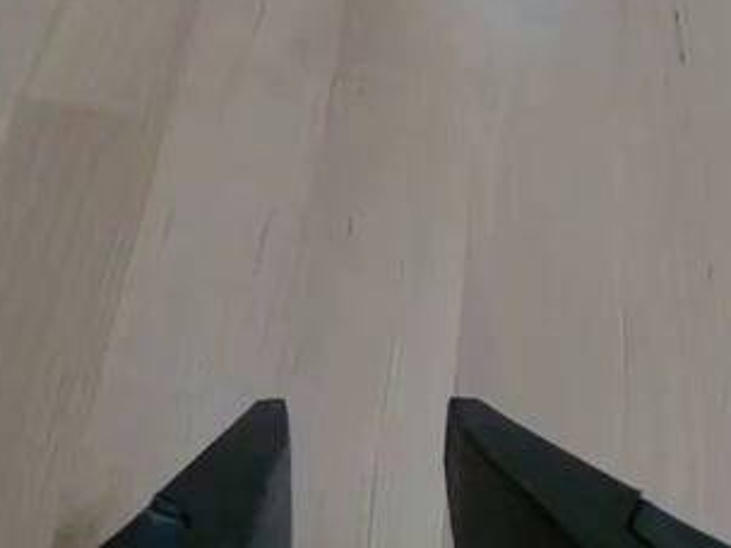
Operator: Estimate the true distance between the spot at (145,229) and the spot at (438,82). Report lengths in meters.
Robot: 0.105 meters.
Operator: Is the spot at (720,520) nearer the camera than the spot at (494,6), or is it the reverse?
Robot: The spot at (720,520).
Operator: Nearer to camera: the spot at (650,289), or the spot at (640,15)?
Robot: The spot at (650,289).
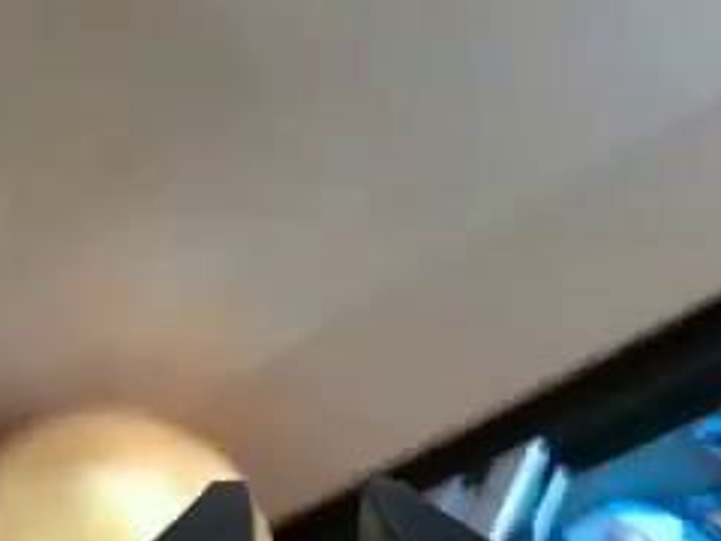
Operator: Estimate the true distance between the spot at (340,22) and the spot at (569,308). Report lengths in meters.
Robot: 0.071 meters.
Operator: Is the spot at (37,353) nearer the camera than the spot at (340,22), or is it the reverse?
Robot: The spot at (340,22).
